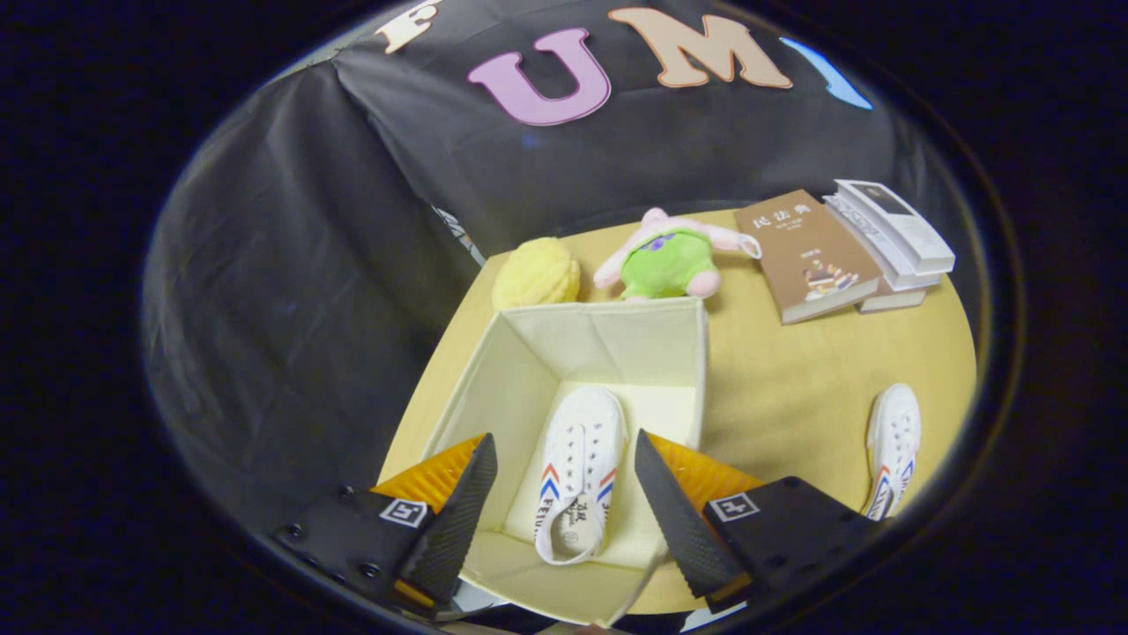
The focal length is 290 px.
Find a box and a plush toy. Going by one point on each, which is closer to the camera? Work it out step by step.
Box: pixel (628, 347), depth: about 27.2 cm
Plush toy: pixel (538, 276), depth: about 45.4 cm
Compare the depths: 27.2 < 45.4
Answer: box
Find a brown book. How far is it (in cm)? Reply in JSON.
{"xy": [812, 289], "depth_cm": 26.8}
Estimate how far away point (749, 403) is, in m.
0.273
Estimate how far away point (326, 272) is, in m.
0.461
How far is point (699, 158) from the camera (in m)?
0.518
